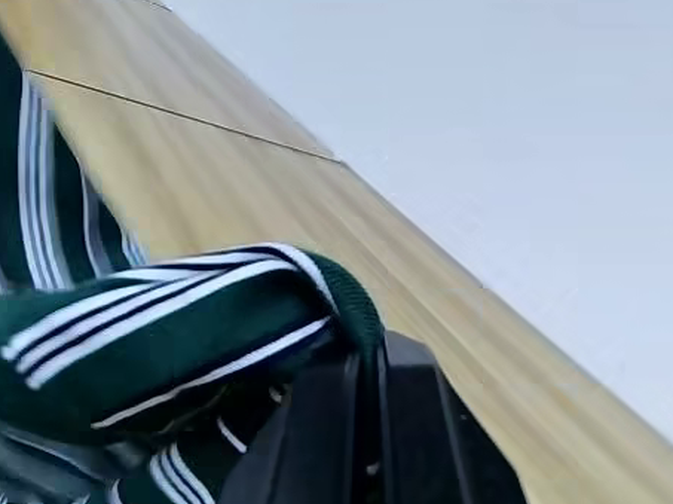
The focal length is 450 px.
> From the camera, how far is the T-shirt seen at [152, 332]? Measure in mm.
86 millimetres.
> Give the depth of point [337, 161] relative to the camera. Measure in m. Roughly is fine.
0.92 metres.
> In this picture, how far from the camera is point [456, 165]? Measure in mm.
715 millimetres.
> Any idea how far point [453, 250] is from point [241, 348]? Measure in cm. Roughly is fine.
67 centimetres.
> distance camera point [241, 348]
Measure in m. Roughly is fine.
0.09 metres.
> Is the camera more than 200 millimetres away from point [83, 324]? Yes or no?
No.
